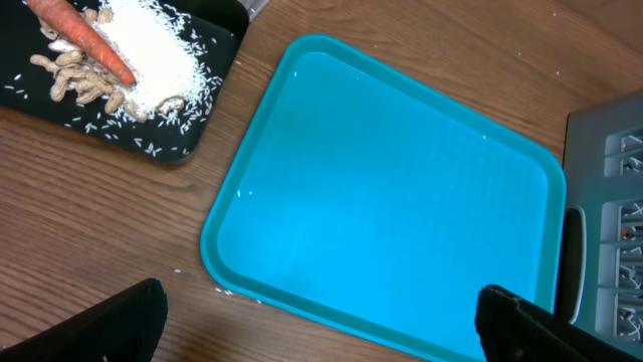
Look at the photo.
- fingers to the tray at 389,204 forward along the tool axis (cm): 25.6
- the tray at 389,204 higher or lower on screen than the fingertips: higher
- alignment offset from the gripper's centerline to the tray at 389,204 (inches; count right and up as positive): +3.0, -4.6
